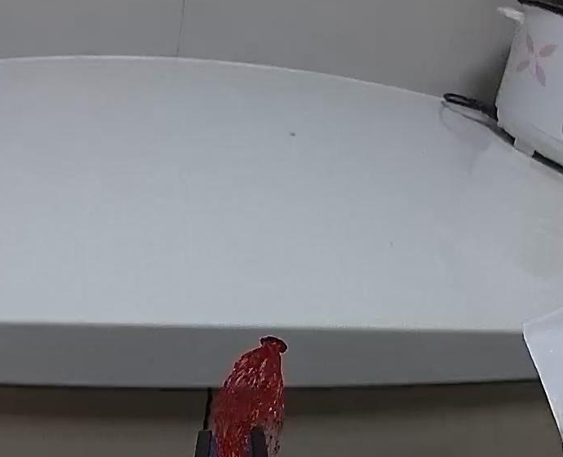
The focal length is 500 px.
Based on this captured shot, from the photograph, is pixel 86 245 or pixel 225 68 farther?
pixel 225 68

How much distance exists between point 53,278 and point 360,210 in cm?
19.7

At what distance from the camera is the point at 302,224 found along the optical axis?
0.958 feet

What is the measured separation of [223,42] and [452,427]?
56.5 cm

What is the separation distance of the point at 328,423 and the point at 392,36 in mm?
601

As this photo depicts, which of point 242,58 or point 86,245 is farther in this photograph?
point 242,58

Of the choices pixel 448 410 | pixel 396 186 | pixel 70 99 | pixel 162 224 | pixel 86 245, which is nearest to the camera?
pixel 86 245

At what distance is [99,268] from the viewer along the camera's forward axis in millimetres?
222

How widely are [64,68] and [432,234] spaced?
1.574 feet

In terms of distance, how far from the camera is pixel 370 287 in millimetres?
250

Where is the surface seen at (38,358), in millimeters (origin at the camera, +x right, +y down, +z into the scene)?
(-104, 53, 192)

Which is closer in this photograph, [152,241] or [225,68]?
[152,241]

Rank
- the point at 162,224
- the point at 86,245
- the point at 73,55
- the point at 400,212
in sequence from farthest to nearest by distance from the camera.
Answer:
the point at 73,55, the point at 400,212, the point at 162,224, the point at 86,245

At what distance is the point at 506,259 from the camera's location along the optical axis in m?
0.314

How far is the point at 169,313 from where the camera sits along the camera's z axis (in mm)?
204

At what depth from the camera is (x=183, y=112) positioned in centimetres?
44.5

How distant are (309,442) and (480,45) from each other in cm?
68.9

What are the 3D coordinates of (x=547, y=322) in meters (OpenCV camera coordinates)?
(0.088, 0.027, 0.148)

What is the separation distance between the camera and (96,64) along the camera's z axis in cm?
58.7

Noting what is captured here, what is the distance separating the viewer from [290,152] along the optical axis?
39.5cm

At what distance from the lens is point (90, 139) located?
1.187ft

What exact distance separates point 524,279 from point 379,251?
0.103 m

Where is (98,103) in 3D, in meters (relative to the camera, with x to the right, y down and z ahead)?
(-0.167, -0.124, 0.443)
